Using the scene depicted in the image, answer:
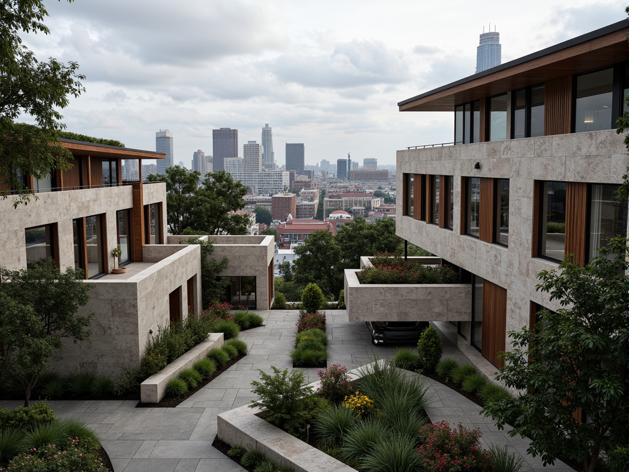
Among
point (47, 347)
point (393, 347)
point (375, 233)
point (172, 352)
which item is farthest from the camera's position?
point (375, 233)

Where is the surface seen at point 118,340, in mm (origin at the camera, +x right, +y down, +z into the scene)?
(-5303, 2827, 14130)

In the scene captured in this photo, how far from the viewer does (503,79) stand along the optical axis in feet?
46.6

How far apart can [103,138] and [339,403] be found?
695 inches

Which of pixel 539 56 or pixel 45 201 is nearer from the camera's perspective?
pixel 539 56

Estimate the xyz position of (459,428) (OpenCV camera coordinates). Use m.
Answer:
(2.73, 3.62, 9.79)

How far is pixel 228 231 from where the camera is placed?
40372mm

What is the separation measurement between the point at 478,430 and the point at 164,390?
27.2ft

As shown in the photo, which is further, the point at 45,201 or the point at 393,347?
the point at 393,347

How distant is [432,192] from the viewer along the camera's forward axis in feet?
70.2

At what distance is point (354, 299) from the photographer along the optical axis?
18.5 metres

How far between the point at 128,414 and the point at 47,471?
4.48 m

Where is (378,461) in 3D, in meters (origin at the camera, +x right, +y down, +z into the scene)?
(1.14, 4.04, 9.34)

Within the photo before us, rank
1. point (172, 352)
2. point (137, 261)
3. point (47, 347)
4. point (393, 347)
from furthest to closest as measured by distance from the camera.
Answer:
point (137, 261) > point (393, 347) > point (172, 352) > point (47, 347)

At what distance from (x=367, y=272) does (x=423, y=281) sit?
2.20 meters

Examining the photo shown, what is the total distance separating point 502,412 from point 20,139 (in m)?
11.7

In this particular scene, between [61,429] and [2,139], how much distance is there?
6.43 m

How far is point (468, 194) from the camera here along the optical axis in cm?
1803

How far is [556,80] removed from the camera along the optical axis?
13.7 m

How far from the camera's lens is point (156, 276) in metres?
15.8

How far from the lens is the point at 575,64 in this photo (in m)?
11.8

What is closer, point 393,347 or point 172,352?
point 172,352

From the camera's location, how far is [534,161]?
42.9 ft
